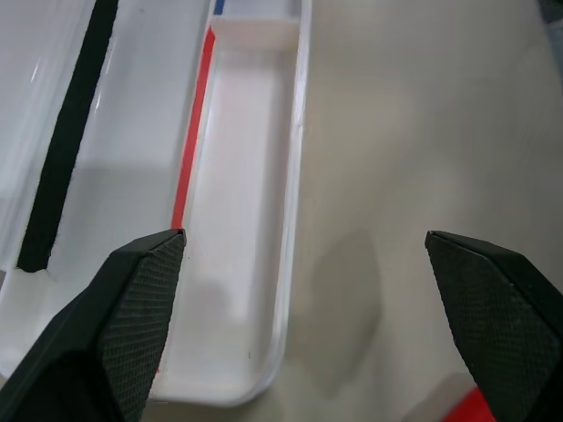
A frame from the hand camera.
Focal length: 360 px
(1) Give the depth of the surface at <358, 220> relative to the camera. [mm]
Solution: 126
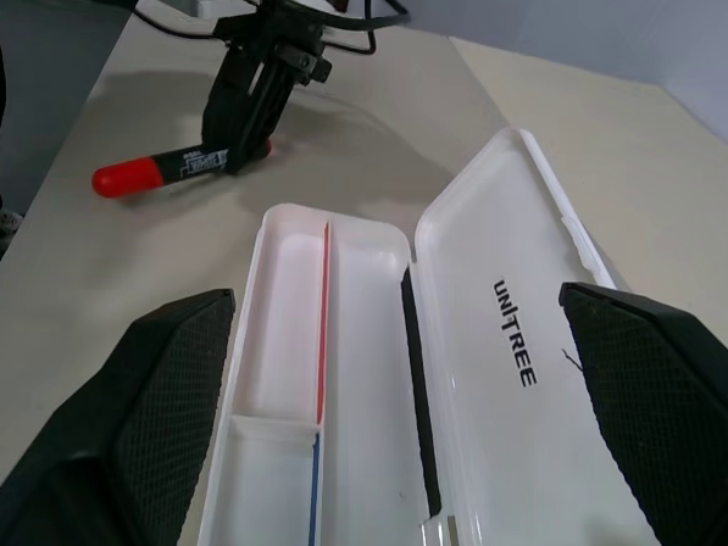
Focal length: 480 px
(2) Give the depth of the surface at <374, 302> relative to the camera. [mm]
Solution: 267
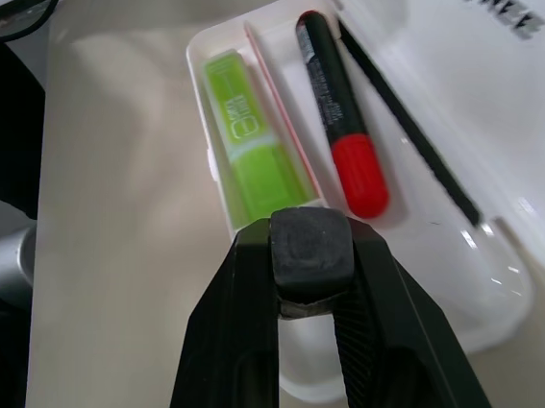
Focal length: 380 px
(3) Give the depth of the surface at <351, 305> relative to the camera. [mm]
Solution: 72
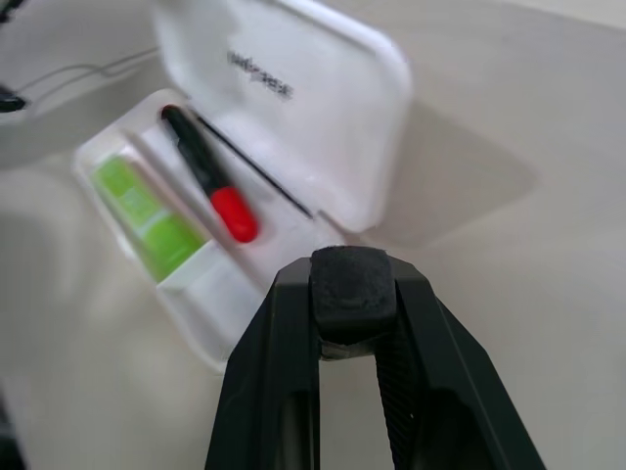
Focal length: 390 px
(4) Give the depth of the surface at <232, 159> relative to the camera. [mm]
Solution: 229
